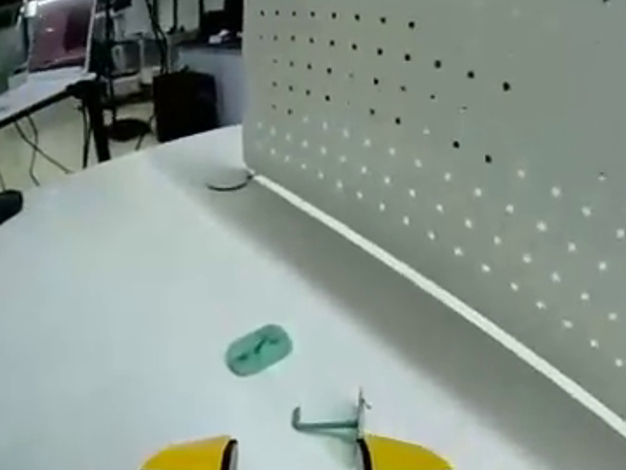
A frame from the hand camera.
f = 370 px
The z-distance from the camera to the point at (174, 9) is 477.8 cm.
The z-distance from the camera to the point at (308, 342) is 24.9 cm.
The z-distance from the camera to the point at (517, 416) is 20.0 cm.
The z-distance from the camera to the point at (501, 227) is 23.4 cm.
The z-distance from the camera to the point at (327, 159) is 34.5 cm.
